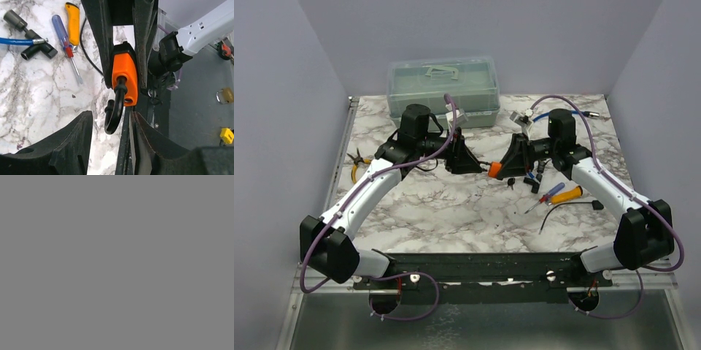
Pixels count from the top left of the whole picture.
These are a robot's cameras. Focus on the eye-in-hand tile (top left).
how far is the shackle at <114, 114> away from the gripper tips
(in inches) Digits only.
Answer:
0.8
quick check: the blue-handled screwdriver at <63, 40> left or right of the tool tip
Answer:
left
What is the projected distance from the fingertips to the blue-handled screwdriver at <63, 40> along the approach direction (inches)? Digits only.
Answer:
12.1
